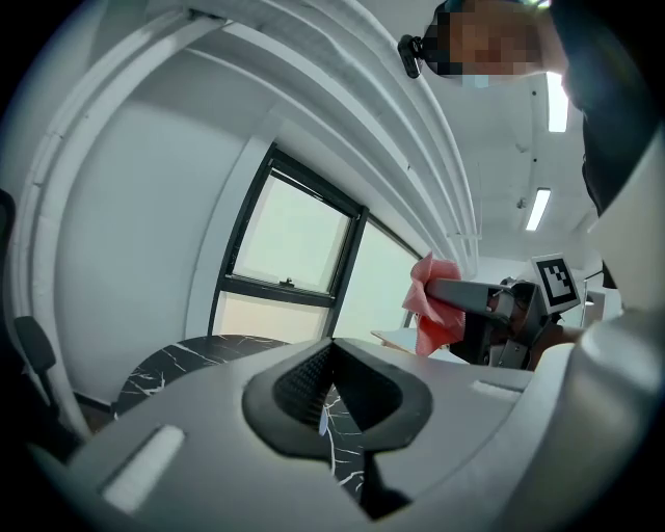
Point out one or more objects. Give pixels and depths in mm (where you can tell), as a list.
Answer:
- table [187,357]
- cloth [428,307]: 156 mm

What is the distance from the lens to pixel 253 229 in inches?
36.68

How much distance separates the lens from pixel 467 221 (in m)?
1.303

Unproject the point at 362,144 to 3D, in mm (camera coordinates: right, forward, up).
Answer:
(213, 913, 809)

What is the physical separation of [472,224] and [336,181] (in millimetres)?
1469

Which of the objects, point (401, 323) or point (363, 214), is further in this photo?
point (401, 323)

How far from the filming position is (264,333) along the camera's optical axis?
103.7 cm

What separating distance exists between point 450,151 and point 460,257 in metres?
2.430

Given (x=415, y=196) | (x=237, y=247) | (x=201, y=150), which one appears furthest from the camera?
(x=415, y=196)

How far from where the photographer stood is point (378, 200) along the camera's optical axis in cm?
118.0

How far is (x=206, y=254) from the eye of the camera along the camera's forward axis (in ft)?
1.681

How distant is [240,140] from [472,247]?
2.851 meters

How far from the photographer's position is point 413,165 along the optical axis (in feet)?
2.990

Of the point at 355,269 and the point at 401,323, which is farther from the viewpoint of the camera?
the point at 401,323

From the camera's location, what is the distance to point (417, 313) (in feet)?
0.536

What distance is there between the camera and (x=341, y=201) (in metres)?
1.236

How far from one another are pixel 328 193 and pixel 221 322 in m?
1.183

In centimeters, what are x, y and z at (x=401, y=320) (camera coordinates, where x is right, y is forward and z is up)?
(112.2, 228.6, -91.4)
